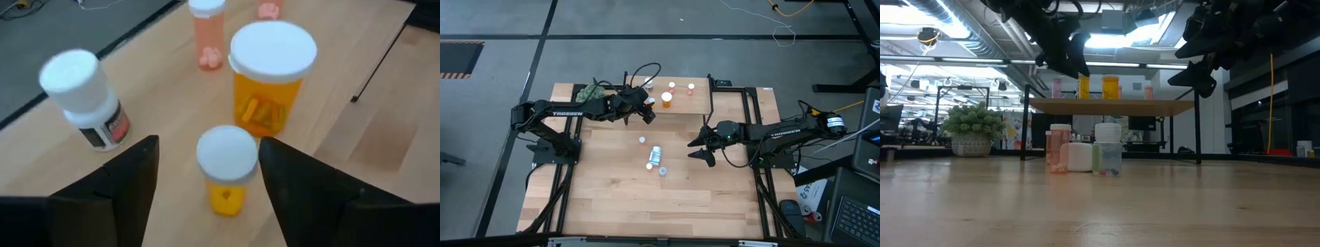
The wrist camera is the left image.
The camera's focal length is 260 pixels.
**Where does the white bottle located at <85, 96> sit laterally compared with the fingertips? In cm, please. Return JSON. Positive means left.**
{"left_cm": 6.7}

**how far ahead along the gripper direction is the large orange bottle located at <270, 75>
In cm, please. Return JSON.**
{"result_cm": 3.1}

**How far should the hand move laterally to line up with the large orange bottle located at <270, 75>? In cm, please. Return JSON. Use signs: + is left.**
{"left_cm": -3.2}

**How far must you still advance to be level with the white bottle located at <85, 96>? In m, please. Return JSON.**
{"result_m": 0.041}

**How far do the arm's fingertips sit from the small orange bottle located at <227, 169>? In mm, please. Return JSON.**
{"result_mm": 11}

